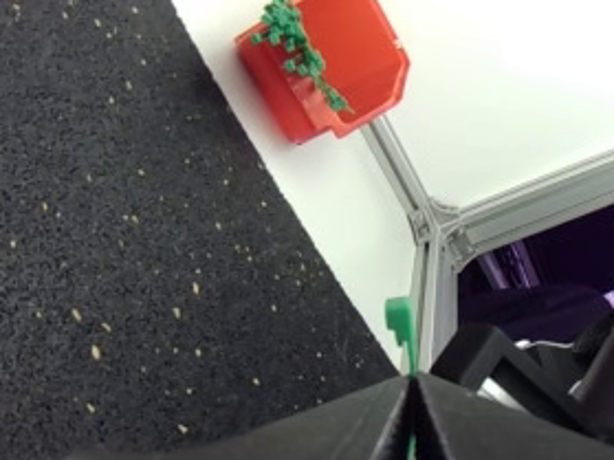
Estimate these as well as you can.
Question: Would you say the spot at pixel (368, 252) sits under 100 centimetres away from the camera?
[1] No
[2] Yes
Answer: 2

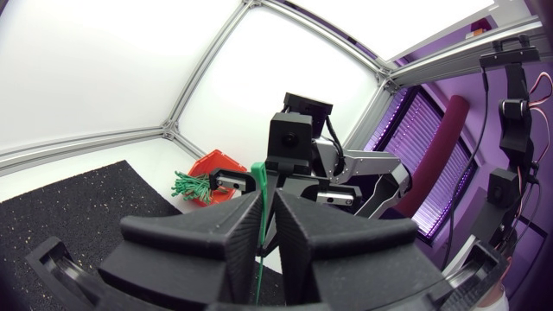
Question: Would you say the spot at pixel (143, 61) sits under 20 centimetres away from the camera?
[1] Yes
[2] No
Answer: 2

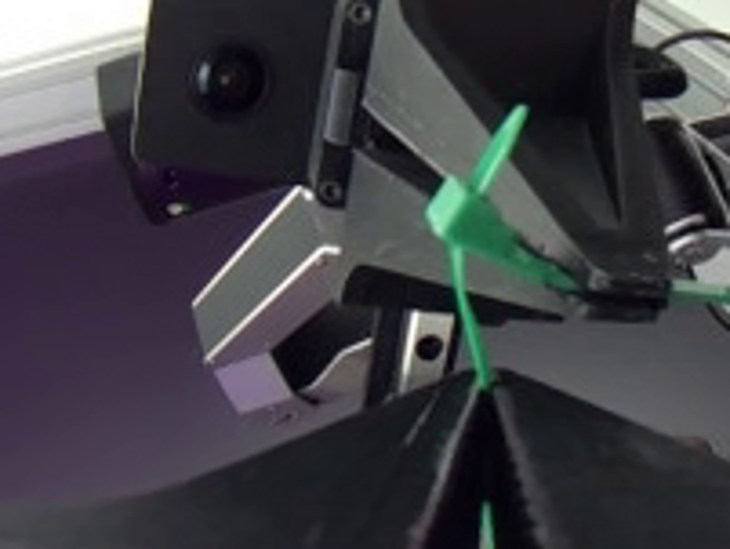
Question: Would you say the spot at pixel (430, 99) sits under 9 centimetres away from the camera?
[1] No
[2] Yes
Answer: 1

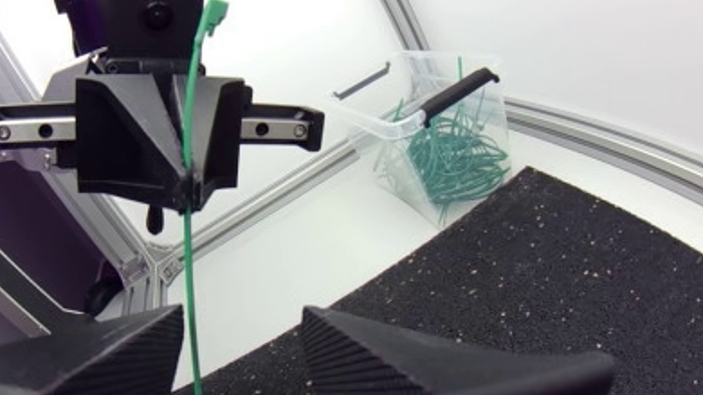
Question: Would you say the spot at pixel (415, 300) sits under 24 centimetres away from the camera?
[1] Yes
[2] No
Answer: 2

